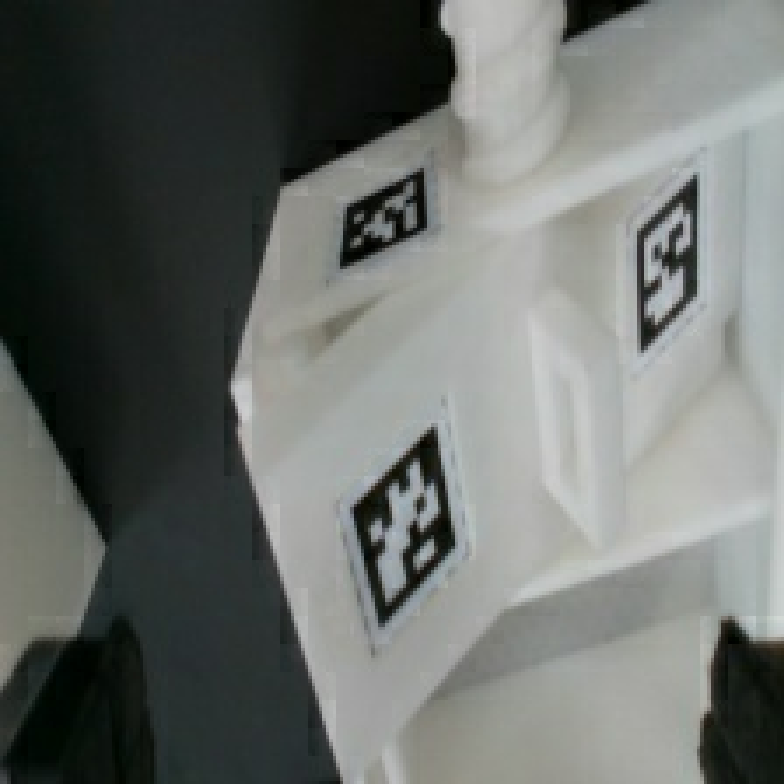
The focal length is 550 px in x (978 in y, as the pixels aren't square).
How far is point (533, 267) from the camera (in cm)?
11.5
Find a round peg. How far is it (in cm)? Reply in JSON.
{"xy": [509, 78], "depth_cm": 10.8}
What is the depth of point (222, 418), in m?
0.180
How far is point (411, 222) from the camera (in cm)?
12.1
